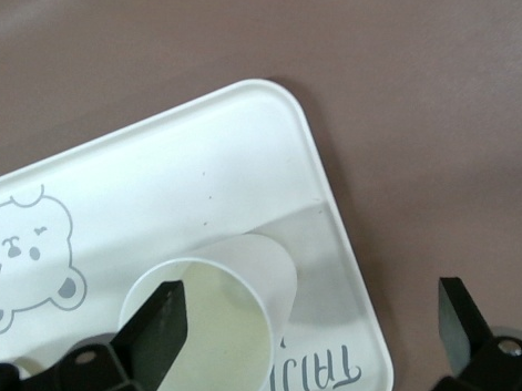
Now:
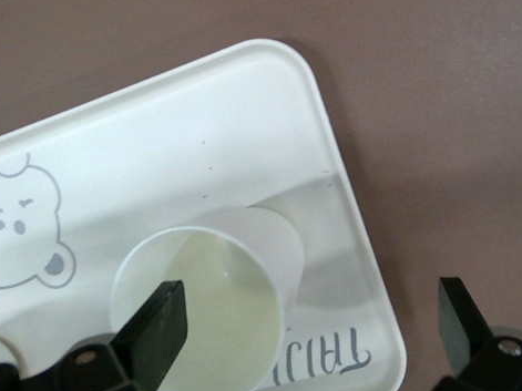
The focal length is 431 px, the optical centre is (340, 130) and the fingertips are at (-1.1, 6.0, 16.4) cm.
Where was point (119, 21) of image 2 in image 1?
[122, 65]
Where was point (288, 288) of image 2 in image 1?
[279, 311]
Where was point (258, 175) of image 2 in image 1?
[254, 203]
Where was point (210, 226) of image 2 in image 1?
[207, 257]
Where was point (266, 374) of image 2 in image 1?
[261, 388]
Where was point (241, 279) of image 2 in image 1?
[236, 303]
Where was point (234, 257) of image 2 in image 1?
[230, 284]
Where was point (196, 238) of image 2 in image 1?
[196, 267]
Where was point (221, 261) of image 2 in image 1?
[219, 287]
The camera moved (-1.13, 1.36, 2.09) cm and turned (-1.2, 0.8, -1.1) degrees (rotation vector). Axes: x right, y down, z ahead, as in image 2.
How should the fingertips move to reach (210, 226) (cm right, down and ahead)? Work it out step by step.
In image 1: (207, 257)
Lens distortion: small
Without the rotation = (207, 257) rotated by (1.2, -0.8, 1.1) degrees = (199, 245)
Parallax in y = 245 - 226 = 19 px
Pixels from centre = 245 - 130 = 115 px
Depth = (focal length * move down - pixels from centre * move ahead) / parallax = (431 * 1.36 - 115 * 2.09) / 19 = (586.16 - 240.35) / 19 = 345.81 / 19 = 18.2 cm
Right of the camera = (x - centre x) * depth / focal length = (210 - 340) * 18.2 / 431 = -5.5 cm
Down from the camera = (y - centre y) * depth / focal length = (226 - 130) * 18.2 / 431 = 4.1 cm
From the fingertips = (right, down, depth) - fingertips = (-5.5, 4.1, 18.2) - (-1.1, 6.0, 16.4) = (-4.4, -1.9, 1.8) cm
Would closing now pinch that exact spot? no
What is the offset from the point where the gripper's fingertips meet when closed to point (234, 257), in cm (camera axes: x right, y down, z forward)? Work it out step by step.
In image 1: (230, 284)
Lens distortion: small, but the parallax is too slight for a reliable depth
Depth by eye ≈ 25.0 cm
Right of the camera = (x - centre x) * depth / focal length = (234 - 340) * 25.0 / 431 = -6.1 cm
Down from the camera = (y - centre y) * depth / focal length = (257 - 130) * 25.0 / 431 = 7.4 cm
From the fingertips = (right, down, depth) - fingertips = (-6.1, 7.4, 25.0) - (-1.1, 6.0, 16.4) = (-5.0, 1.4, 8.6) cm
Would closing now pinch that exact spot? no
